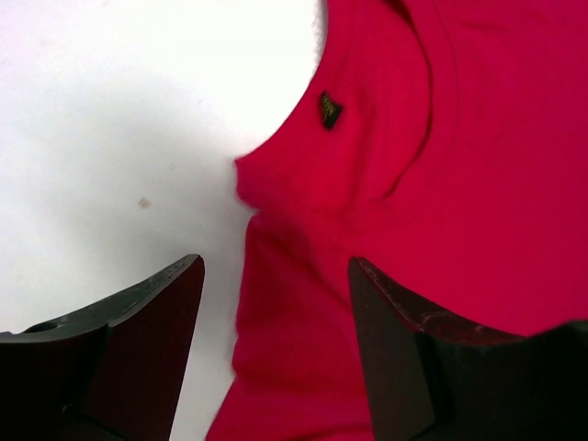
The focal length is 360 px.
d(the surface at (470, 116), the surface at (333, 129)) ... 0.09m
distance from camera to the surface at (373, 183) ... 0.23m
the surface at (505, 284) to the surface at (211, 169) straight line ... 0.22m
